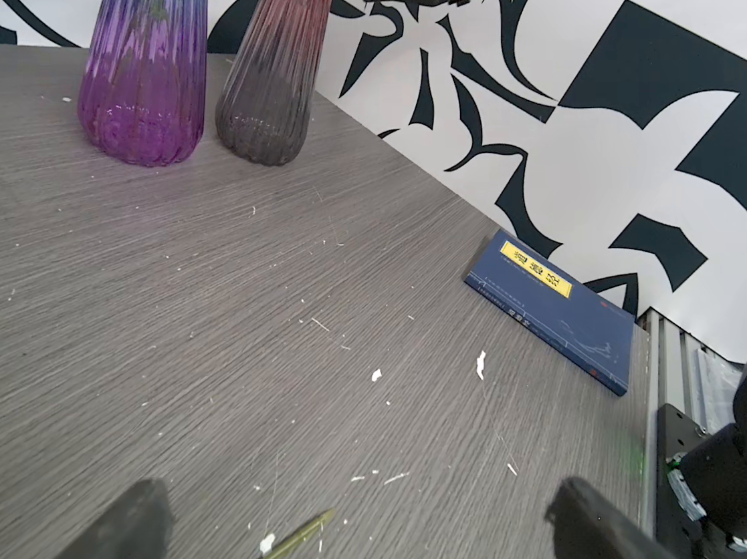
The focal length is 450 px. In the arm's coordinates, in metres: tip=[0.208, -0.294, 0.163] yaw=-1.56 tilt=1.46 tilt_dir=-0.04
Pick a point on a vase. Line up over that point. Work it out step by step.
Vase: pixel (140, 105)
Where the gripper would land: below the image
Offset right in the image ~ -0.156 m
Offset up in the image ~ 0.335 m
Image right, in the arm's axes = (cos(yaw), sin(yaw)) = (cos(-1.56), sin(-1.56)) = (0.011, -1.000)
Image up, in the arm's axes = (-sin(yaw), cos(yaw)) = (1.000, 0.011)
Move = offset right * image right + offset up * image up = -0.156 * (0.011, -1.000) + 0.335 * (1.000, 0.011) = (0.333, 0.160) m
New position = tip + move = (0.208, -0.294) + (0.333, 0.160) = (0.541, -0.134) m
Length of the move = sqrt(0.333**2 + 0.160**2) = 0.369 m
Lined up before the move (within 0.02 m)? 0.369 >= 0.02, so no
